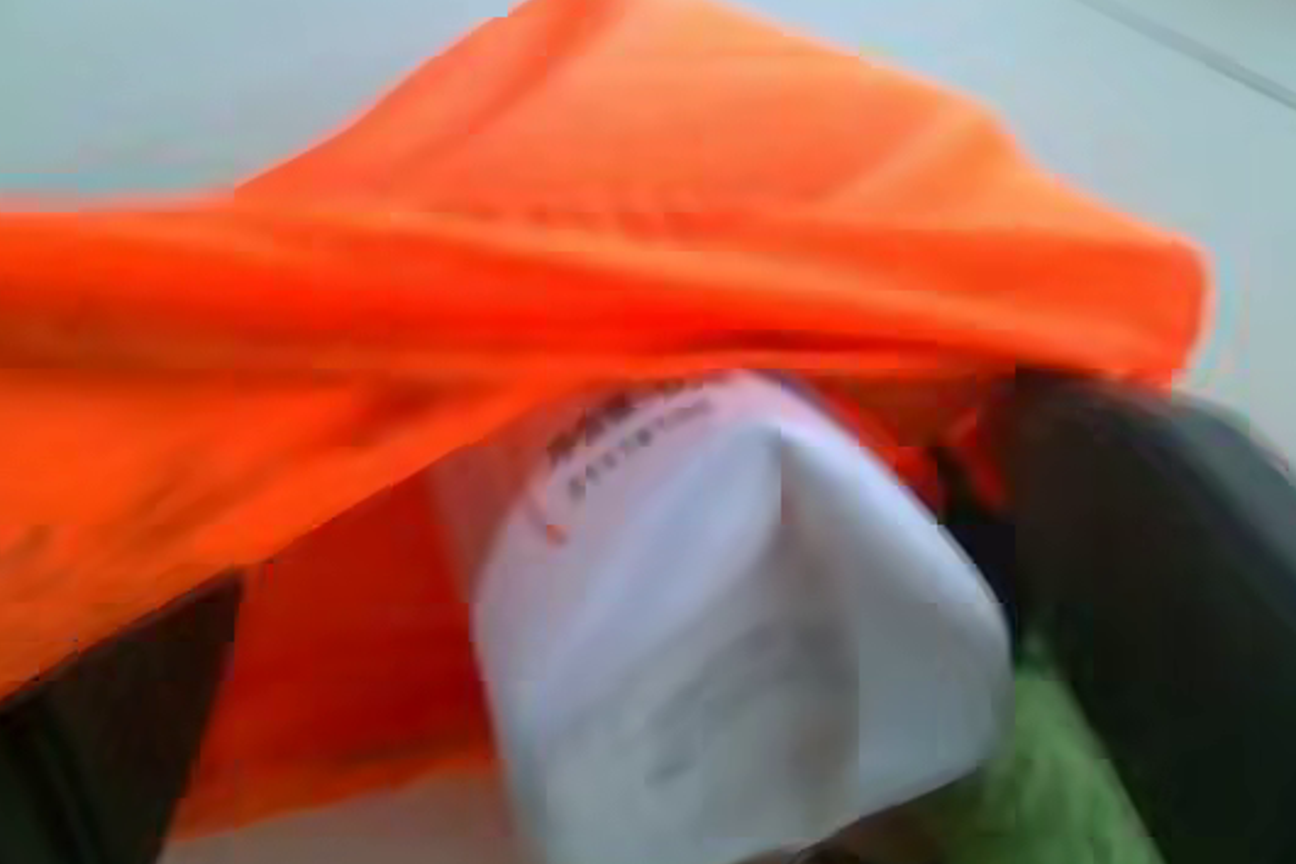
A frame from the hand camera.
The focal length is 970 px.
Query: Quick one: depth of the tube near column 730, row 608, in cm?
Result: Around 7.3 centimeters.
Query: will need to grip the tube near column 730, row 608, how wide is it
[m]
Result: Around 0.038 meters.
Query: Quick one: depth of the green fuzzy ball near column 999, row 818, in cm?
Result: Around 8.4 centimeters.
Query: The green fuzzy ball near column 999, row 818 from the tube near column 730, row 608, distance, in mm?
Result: Around 36 millimeters.
